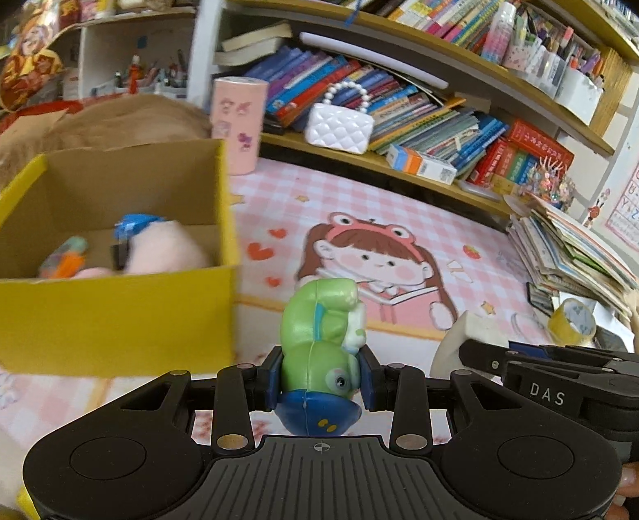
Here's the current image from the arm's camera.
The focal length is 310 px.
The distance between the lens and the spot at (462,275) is 43 cm.
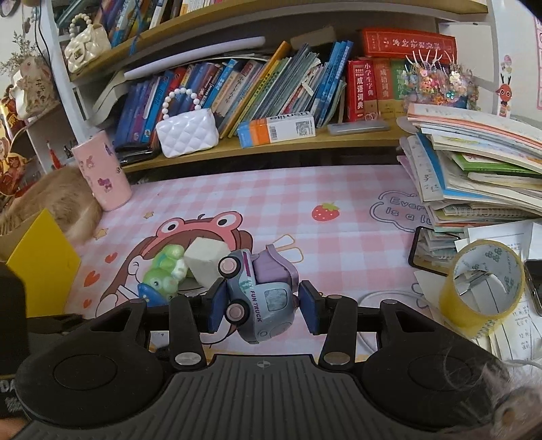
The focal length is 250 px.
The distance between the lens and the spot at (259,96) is 47 cm.
